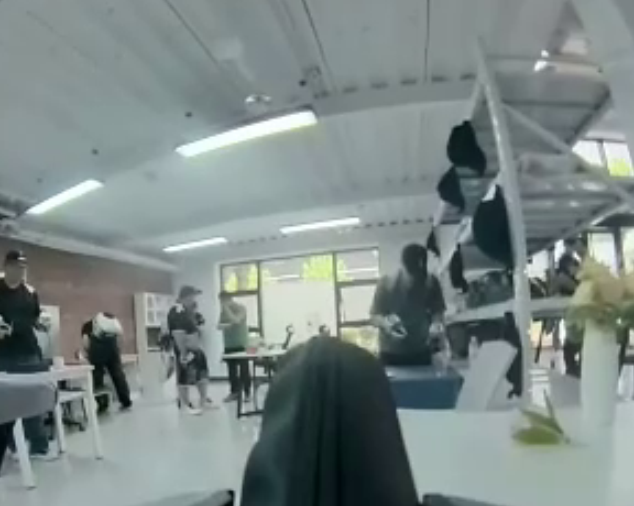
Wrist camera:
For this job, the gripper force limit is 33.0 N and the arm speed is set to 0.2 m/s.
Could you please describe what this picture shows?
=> It shows a bright indoor workspace with several people standing around, tables, metal shelving, large windows and a dark rounded object close to the camera.
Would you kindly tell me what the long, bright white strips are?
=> They are ceiling lights.
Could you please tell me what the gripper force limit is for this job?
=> The gripper force limit is 33.0 N.
How far apart, point to point, are the surface at (168, 227) and the white vase at (599, 359) in feet? Roughly is fine.
=> ~19 feet
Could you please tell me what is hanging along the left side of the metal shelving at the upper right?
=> Several dark caps or bags
